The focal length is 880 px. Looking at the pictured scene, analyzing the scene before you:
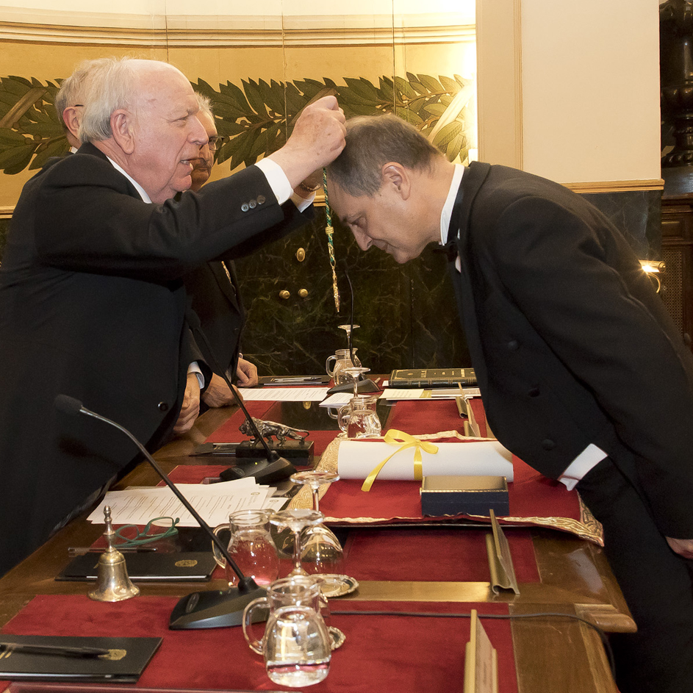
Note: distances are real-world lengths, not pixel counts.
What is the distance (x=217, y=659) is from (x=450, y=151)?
4.43m

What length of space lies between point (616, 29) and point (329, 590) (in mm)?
4010

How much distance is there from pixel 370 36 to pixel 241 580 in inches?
181

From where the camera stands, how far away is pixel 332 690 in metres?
1.01

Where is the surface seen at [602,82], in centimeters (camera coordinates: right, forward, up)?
(133, 450, 136)

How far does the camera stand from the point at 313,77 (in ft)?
17.3

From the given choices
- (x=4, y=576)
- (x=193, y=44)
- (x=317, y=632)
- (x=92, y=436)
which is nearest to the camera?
(x=317, y=632)

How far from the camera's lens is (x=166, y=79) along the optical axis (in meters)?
1.97

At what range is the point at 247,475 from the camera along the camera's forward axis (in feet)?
6.11

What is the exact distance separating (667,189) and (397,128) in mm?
3736

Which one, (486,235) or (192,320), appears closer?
(486,235)

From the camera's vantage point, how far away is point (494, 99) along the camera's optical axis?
457cm

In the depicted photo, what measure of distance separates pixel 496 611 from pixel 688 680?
65 centimetres

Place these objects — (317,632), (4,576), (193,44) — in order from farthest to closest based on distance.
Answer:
(193,44) > (4,576) > (317,632)

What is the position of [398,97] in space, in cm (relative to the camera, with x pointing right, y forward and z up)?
(31, 523, 150)

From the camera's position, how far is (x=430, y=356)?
5.32 m

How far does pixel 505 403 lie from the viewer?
1714 millimetres

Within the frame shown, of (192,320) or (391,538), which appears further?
(192,320)

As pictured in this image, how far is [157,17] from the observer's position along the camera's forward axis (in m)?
5.20

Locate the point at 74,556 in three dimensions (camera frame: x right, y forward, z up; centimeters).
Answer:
(-46, 148, -35)

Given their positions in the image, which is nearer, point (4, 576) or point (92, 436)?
point (4, 576)

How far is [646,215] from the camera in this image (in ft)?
15.0

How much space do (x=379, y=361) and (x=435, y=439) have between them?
3.40 m
